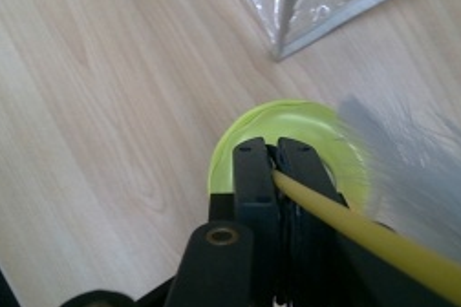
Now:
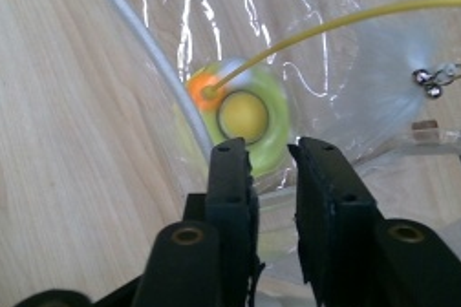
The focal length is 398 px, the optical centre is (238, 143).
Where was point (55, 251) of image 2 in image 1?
[143, 98]
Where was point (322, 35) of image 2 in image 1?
out of view
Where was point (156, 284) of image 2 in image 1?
on the gripper
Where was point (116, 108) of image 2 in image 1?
out of view
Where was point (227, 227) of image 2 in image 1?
on the gripper
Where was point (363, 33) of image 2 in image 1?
out of view
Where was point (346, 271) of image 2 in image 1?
on the gripper
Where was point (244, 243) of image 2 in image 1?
on the gripper
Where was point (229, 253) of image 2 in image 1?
on the gripper
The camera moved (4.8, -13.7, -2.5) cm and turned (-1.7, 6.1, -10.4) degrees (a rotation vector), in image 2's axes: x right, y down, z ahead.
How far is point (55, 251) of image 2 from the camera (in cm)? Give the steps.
Same point in image 1: (143, 98)
Lens distortion: small
Without the rotation = (143, 98) rotated by (1.7, -6.1, 10.4) degrees = (108, 64)
Parallax in y = 64 - 251 = -187 px
Pixels from centre = 64 - 143 = -79 px
Depth = (focal length * move down - pixels from centre * move ahead) / parallax = (398 * (-13.7) - (-79) * (-2.5)) / (-187) = (-5452.6 - 197.5) / (-187) = -5650.1 / (-187) = 30.2 cm
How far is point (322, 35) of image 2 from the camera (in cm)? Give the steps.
Same point in image 1: out of view, so can't triangulate
Estimated depth: about 33.4 cm
